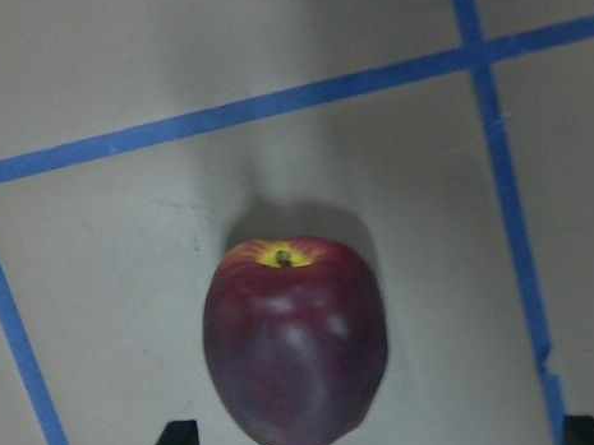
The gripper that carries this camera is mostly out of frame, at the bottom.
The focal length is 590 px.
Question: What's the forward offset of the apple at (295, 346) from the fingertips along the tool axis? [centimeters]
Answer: 6.8 cm.

